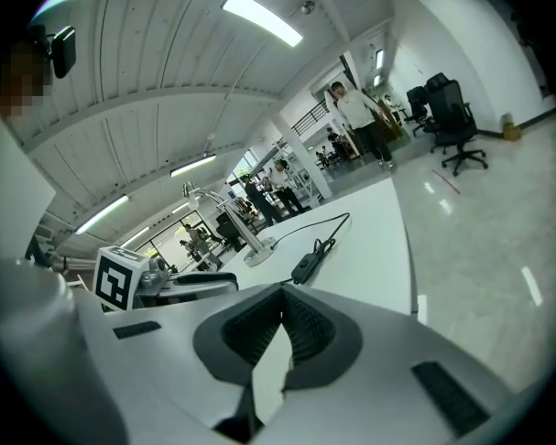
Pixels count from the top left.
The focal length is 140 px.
The estimated depth of pixel (300,246) from the camera is 0.40 m.
From the lens, pixel (360,299) is about 0.15 m away.
Between pixel (386,148) and pixel (368,163), the nearer to the camera turns out to be pixel (386,148).
